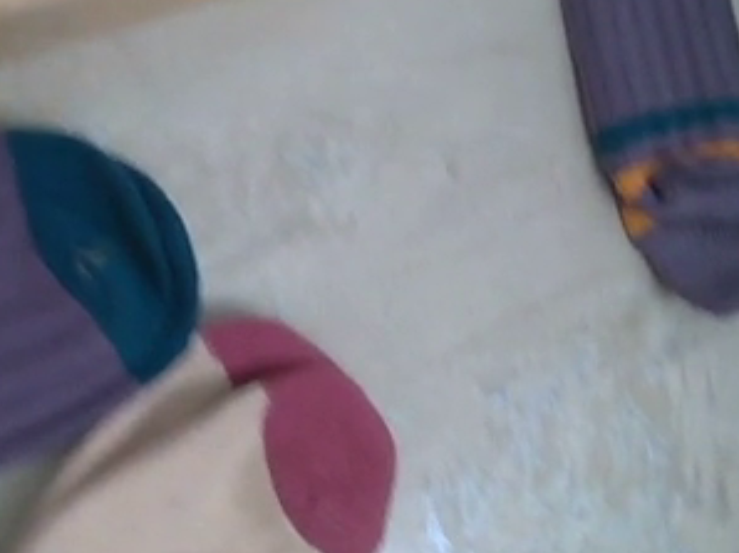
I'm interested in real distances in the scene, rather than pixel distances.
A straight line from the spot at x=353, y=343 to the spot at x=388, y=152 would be 66 millimetres long.
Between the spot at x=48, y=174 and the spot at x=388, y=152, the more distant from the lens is the spot at x=388, y=152.
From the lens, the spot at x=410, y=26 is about 340 millimetres away.
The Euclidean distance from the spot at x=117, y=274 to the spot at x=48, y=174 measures 32 millimetres.
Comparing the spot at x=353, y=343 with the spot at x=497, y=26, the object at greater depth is the spot at x=497, y=26.
